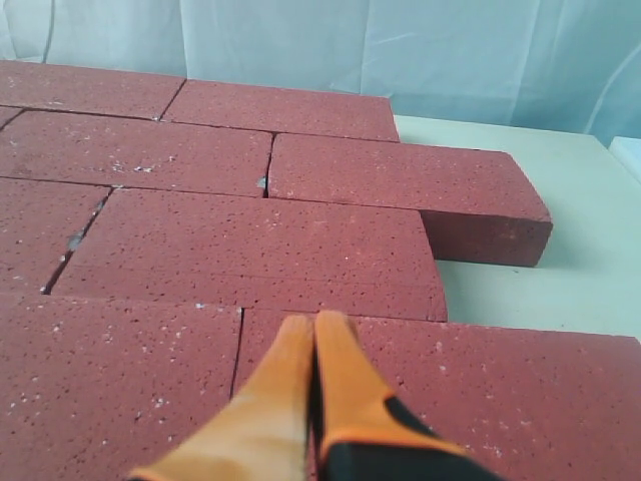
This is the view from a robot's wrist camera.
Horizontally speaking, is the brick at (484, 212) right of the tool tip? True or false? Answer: true
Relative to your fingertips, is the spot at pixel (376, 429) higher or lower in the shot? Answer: lower
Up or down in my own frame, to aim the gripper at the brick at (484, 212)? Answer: down
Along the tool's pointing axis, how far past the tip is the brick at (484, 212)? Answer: 277 millimetres
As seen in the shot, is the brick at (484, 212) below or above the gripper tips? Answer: above
